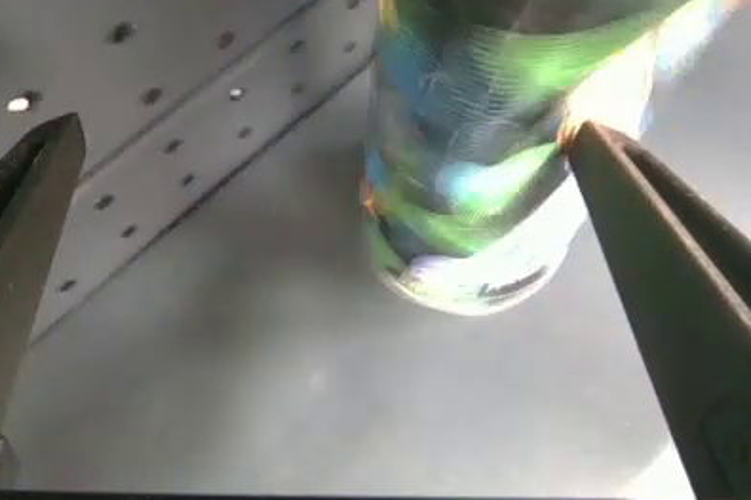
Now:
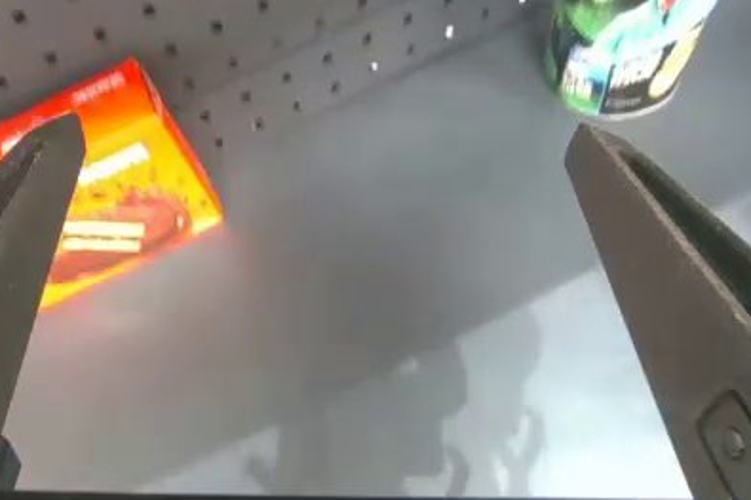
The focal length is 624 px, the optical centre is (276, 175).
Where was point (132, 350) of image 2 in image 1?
out of view
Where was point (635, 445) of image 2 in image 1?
out of view
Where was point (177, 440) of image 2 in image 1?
out of view
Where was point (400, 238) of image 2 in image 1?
out of view
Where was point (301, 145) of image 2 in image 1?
[31, 381]
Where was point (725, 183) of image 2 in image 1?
hidden
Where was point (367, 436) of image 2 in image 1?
out of view
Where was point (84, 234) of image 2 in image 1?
out of view
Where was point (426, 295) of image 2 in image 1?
out of view
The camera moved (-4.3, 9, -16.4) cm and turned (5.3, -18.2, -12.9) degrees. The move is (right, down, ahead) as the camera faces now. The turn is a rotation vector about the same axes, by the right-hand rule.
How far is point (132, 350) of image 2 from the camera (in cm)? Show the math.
Same point in image 1: out of view, so can't triangulate
Estimated depth ≈ 32.1 cm
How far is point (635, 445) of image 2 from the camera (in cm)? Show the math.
Same point in image 1: out of view, so can't triangulate
Estimated depth ≈ 24.9 cm
